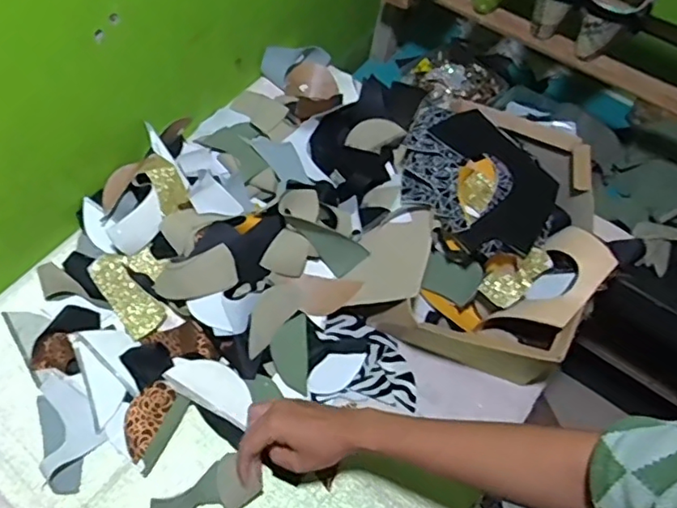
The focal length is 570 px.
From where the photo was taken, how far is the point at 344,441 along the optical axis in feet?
1.860

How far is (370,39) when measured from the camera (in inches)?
46.68

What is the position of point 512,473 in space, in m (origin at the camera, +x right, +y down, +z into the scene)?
(0.133, 0.170, 0.479)

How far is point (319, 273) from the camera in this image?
2.453ft

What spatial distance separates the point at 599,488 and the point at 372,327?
37.1 centimetres

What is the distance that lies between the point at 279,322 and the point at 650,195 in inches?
29.65

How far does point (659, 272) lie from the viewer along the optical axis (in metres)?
1.023

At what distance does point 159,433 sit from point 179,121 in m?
0.450

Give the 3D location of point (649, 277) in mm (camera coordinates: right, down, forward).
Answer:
(505, 36, 1017)

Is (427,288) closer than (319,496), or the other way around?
(319,496)

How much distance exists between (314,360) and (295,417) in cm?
13.2

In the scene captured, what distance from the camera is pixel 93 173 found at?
0.745 m

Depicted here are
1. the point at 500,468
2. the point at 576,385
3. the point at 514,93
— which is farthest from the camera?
the point at 576,385

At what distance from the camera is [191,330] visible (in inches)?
28.32

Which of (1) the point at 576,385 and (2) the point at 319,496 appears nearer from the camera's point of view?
(2) the point at 319,496

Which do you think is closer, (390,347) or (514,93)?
(390,347)

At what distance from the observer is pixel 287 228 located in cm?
73.5

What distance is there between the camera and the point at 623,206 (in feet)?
3.578

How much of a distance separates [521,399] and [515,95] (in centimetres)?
63.6

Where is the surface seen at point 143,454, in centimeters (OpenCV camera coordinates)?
(-22.1, 22.5, 63.8)

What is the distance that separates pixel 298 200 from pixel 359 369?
22.4 centimetres

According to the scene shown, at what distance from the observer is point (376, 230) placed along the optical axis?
0.769 metres

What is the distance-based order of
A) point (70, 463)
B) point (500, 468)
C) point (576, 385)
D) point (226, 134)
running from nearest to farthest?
point (500, 468) < point (70, 463) < point (226, 134) < point (576, 385)
